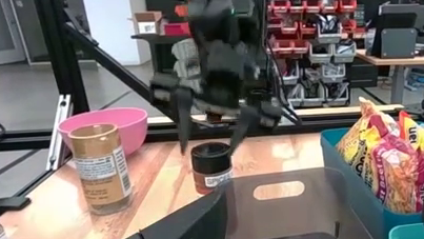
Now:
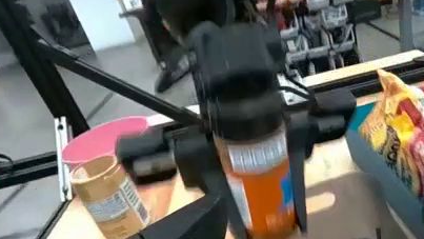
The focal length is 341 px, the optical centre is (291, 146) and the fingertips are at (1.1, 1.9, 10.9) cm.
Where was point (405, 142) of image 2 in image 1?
[371, 148]
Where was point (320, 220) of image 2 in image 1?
[287, 206]
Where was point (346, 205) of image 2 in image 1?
[313, 197]
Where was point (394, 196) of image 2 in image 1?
[356, 198]
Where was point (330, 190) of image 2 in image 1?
[302, 179]
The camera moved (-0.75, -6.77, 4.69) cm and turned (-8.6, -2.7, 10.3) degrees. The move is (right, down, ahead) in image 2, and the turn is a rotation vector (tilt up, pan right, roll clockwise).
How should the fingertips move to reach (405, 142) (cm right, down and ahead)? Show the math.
Match in image 1: (371, 148)
Lens distortion: small
With the camera's turn undone = (371, 148) rotated by (8.6, 2.7, -10.3) degrees = (384, 80)
Parallax in y = 80 - 142 = -62 px
Pixels from centre = 80 - 146 = -66 px
Depth = (focal length × move down - pixels from centre × move ahead) / parallax = (341 × (-6.77) - (-66) × 4.69) / (-62) = (-2308.57 - (-309.54)) / (-62) = -1999.03 / (-62) = 32.2 cm
Right of the camera = (x - centre x) × depth / focal length = (405 - 291) × 32.2 / 341 = 10.8 cm
Down from the camera = (y - centre y) × depth / focal length = (142 - 146) × 32.2 / 341 = -0.4 cm
From the fingertips = (right, down, depth) - fingertips = (10.8, -0.4, 32.2) - (1.1, 1.9, 10.9) = (9.7, -2.3, 21.3) cm
Between the fingers? no
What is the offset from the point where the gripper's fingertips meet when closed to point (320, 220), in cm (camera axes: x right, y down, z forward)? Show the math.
Match in image 1: (287, 206)
Lens distortion: small
With the camera's turn undone = (287, 206) rotated by (8.6, 2.7, -10.3) degrees = (309, 153)
Parallax in y = 153 - 220 = -67 px
Pixels from centre = 153 - 146 = 7 px
Depth = (focal length × move down - pixels from centre × move ahead) / parallax = (341 × (-6.77) - 7 × 4.69) / (-67) = (-2308.57 - 32.83) / (-67) = -2341.4 / (-67) = 34.9 cm
Right of the camera = (x - centre x) × depth / focal length = (320 - 291) × 34.9 / 341 = 3.0 cm
Down from the camera = (y - centre y) × depth / focal length = (220 - 146) × 34.9 / 341 = 7.6 cm
From the fingertips = (right, down, depth) - fingertips = (3.0, 7.6, 34.9) - (1.1, 1.9, 10.9) = (1.9, 5.7, 24.0) cm
Between the fingers? no
